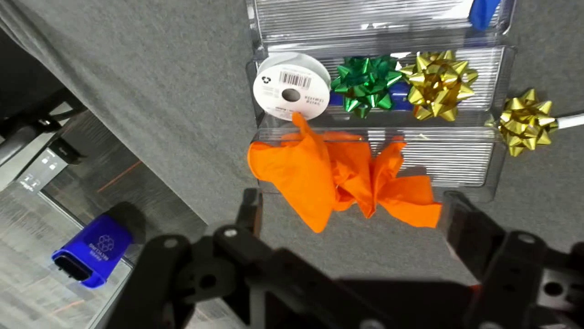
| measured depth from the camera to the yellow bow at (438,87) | 31.5 centimetres. |
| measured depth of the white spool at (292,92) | 35.3 centimetres. |
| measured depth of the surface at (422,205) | 33.9 centimetres. |
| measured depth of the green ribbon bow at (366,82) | 33.0 centimetres. |
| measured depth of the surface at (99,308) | 219.4 centimetres. |
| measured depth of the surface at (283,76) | 33.2 centimetres. |
